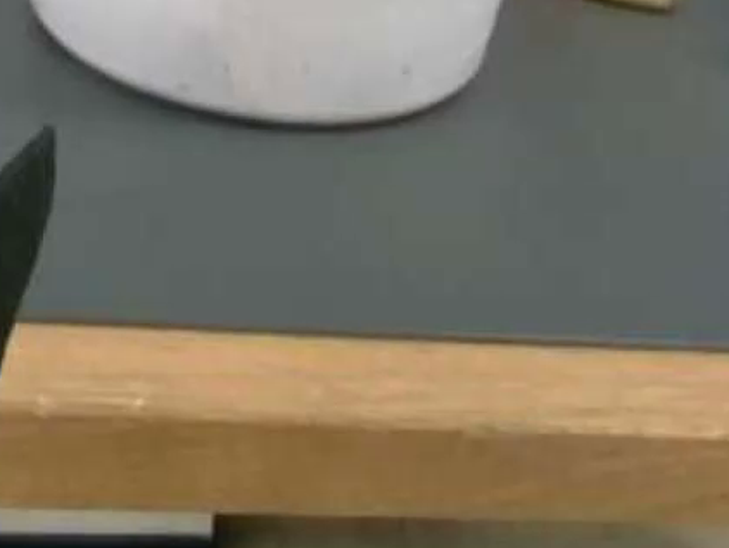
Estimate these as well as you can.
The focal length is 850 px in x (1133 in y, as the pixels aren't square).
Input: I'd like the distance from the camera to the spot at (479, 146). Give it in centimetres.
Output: Looks like 31.3 centimetres.
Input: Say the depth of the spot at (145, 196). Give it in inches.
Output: 10.0 inches.
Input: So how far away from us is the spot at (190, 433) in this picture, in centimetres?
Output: Close to 19.8 centimetres.
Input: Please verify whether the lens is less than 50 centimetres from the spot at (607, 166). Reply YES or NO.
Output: YES
